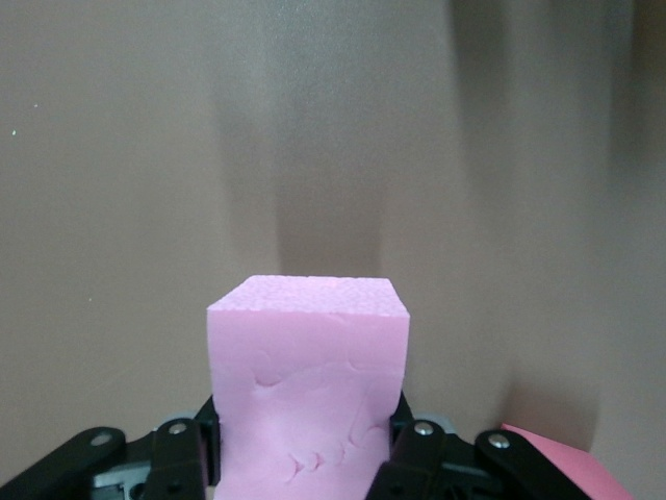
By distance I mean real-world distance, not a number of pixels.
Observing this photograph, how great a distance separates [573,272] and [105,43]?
0.310 m

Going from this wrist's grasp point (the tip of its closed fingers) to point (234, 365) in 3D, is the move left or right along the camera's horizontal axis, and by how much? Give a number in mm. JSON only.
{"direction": "left", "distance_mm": 20}

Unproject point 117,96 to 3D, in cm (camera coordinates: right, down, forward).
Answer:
(-13.1, -9.4, 23.9)

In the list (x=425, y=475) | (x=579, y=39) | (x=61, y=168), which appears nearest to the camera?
(x=425, y=475)

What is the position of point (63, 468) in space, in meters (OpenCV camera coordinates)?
(-0.065, 0.051, 0.095)

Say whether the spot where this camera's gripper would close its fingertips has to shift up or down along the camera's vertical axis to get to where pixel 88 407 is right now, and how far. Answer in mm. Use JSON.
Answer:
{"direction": "down", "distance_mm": 39}

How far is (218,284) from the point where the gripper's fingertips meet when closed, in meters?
0.116

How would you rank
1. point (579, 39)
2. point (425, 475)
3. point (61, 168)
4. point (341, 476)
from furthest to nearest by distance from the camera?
point (61, 168) → point (579, 39) → point (341, 476) → point (425, 475)

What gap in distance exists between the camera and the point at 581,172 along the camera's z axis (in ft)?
0.768

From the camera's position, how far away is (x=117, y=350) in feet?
0.849

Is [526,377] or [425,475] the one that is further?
[526,377]

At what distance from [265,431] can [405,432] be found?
0.042m

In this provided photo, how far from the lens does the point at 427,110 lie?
0.233 m

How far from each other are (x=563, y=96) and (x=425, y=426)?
0.684 ft

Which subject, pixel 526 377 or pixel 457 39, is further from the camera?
pixel 526 377

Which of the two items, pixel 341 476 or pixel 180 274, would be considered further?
pixel 180 274

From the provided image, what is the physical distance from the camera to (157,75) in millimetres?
237

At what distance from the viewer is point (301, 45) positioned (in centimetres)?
23.2

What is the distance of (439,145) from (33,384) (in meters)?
0.301

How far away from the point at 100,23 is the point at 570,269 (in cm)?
31.5

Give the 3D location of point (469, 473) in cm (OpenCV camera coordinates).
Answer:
(3.5, 5.7, 10.4)

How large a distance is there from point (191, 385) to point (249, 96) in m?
0.184

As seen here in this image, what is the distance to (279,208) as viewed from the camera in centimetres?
24.4

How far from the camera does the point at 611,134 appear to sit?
231 millimetres

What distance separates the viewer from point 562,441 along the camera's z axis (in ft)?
0.834

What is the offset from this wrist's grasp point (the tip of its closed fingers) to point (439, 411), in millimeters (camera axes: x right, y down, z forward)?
(76, 38, 91)

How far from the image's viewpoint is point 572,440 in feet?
0.833
